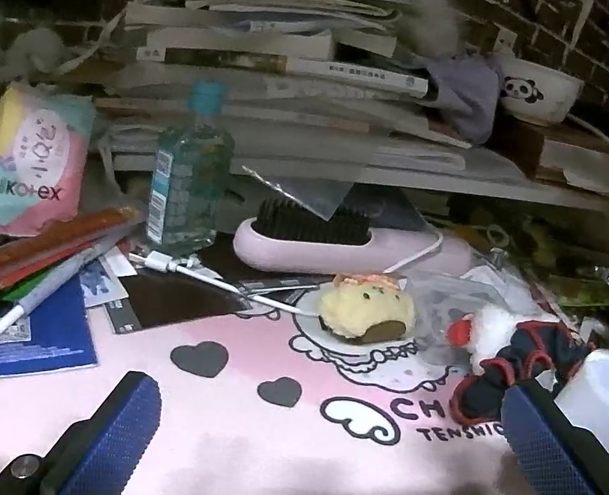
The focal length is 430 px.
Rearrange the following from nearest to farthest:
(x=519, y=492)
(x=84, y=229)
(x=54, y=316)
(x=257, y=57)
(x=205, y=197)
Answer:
(x=519, y=492) < (x=54, y=316) < (x=84, y=229) < (x=205, y=197) < (x=257, y=57)

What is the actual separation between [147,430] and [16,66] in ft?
1.30

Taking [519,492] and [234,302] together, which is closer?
[519,492]

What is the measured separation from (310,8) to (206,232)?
20.0 cm

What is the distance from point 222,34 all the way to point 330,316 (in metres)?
0.25

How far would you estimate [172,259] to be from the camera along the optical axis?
0.26 m

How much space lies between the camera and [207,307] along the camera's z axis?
239mm

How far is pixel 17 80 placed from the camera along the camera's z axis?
1.025ft

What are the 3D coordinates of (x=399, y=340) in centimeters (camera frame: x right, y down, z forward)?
(5.8, 5.7, 25.7)

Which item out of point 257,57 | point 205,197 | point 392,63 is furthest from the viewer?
point 392,63

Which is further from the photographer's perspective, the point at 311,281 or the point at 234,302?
the point at 311,281

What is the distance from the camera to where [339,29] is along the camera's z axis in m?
0.37

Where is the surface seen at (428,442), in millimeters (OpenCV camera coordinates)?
(59, 94, 187)

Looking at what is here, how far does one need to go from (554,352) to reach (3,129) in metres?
0.33

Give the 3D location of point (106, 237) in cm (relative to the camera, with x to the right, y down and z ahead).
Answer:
(-12.5, -0.7, 25.1)

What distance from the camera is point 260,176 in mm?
292

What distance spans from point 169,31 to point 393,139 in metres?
0.22

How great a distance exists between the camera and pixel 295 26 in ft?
1.05

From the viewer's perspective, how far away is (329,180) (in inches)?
11.87

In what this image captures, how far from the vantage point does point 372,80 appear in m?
0.34

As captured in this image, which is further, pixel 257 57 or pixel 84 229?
pixel 257 57

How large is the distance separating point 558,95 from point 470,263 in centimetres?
20.8

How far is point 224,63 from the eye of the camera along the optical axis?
13.36 inches
